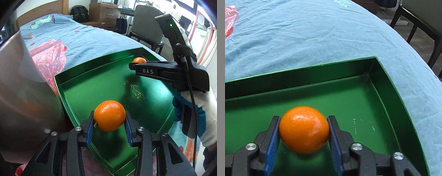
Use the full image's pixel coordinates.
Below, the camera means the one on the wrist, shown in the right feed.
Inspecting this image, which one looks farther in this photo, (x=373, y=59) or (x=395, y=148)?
(x=373, y=59)

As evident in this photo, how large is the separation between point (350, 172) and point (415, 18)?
91.0cm

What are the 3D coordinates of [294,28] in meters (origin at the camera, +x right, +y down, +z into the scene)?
(-0.072, -0.117, 0.254)

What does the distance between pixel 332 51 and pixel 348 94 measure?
81mm

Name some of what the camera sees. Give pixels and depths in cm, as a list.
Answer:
- glossy green tray (396, 112): 14.8 cm

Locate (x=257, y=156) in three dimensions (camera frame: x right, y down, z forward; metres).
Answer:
(-0.042, 0.041, 0.068)

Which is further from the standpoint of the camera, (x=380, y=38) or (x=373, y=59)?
(x=380, y=38)

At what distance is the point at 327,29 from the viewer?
10.22 inches

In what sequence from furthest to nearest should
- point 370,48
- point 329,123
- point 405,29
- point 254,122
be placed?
point 405,29, point 370,48, point 254,122, point 329,123

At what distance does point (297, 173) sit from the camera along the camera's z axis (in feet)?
0.380

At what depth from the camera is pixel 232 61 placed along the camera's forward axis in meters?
0.184

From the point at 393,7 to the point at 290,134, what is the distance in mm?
1617

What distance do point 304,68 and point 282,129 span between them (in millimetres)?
75

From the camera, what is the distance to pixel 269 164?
6.8cm

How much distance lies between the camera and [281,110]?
0.150m

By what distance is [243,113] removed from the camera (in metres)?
0.140

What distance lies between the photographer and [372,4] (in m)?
1.445

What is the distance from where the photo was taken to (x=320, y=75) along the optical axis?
167 millimetres
